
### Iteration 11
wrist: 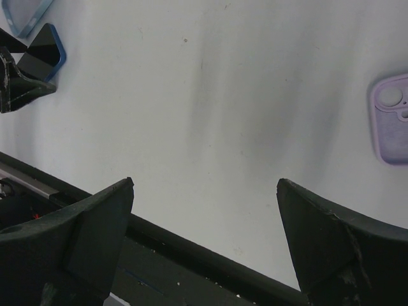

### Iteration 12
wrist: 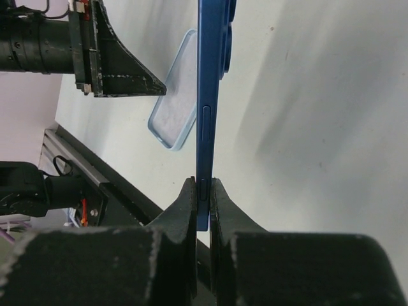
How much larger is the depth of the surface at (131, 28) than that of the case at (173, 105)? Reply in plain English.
Something like 8.7 centimetres.
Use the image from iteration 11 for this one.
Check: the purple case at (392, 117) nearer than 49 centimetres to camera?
yes
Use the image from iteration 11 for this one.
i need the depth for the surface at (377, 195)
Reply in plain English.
Its depth is about 22.3 centimetres.
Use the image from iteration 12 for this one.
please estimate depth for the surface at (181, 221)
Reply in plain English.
Its depth is about 8.4 centimetres.
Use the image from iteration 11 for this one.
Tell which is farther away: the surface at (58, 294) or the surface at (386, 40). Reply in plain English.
The surface at (386, 40) is farther.
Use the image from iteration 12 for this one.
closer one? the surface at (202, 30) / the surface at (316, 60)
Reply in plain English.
That would be the surface at (202, 30).
